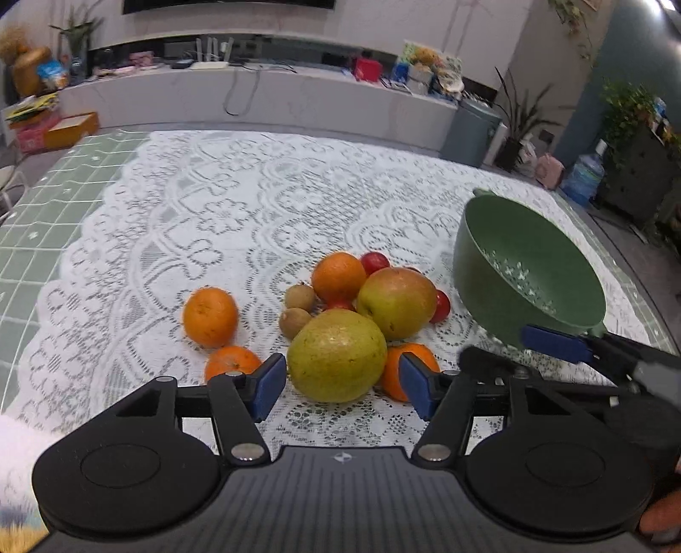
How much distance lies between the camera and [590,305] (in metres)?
0.28

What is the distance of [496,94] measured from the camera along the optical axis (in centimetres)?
172.2

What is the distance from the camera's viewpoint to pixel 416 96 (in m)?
1.53

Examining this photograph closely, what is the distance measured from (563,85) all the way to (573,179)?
0.78 meters

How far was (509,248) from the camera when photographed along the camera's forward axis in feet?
1.27

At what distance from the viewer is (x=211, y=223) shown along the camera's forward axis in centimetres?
33.4

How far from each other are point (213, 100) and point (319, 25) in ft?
2.41

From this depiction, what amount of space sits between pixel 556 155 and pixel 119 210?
2.89 m

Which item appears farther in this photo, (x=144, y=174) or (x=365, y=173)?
(x=365, y=173)

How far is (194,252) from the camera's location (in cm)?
29.9

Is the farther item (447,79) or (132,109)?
(447,79)

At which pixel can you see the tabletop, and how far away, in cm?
[238,213], 35.5 cm

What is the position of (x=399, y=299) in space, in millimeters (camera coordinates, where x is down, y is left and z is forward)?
(11, -44, 240)

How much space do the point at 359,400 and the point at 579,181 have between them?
2.68 metres

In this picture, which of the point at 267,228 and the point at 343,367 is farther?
the point at 267,228

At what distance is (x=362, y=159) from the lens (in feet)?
1.70

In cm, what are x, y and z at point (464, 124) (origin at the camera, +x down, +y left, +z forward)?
(-87.0, -66.7, 148.2)

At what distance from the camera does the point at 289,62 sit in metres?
1.50
